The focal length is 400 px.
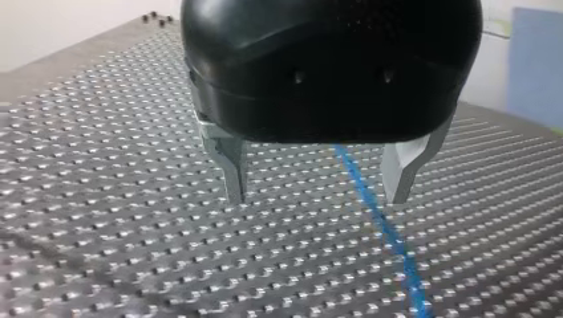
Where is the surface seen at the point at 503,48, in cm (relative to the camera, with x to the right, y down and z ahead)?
(55.0, -30.1, 101.9)

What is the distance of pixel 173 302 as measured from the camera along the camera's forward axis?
26.7cm

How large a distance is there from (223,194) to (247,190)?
0.023 metres

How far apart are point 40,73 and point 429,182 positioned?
1.533 feet

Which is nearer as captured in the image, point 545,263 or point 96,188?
point 96,188

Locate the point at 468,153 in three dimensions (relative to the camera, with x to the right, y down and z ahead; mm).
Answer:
(238, -19, 527)

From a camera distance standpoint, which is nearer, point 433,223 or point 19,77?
point 433,223

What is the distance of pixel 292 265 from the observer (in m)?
0.313

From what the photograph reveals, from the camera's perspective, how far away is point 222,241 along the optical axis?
1.045 ft

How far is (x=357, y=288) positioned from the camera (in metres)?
0.307

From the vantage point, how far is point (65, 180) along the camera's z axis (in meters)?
0.340

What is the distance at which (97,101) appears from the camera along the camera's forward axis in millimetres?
452

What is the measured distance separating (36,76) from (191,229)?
0.303 meters

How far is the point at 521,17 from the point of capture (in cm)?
102.9

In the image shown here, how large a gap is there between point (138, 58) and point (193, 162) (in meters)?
0.250

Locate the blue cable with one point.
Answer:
[381,219]

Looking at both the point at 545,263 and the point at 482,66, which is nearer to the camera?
the point at 545,263

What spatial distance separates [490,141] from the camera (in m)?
0.572
